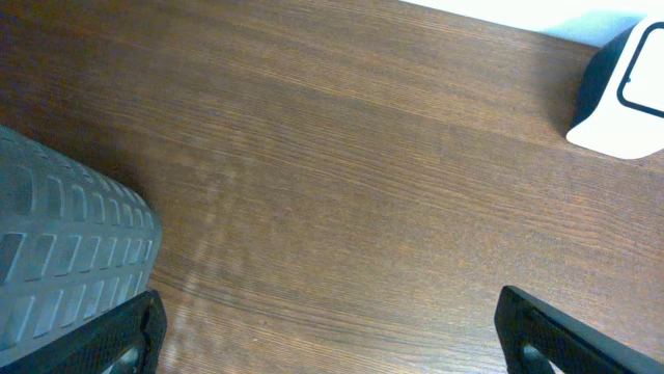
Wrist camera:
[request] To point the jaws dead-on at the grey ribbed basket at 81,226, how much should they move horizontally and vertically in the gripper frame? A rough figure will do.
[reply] Left 17 cm, down 5 cm.
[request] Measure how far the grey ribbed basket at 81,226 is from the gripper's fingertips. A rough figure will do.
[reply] 21 cm.
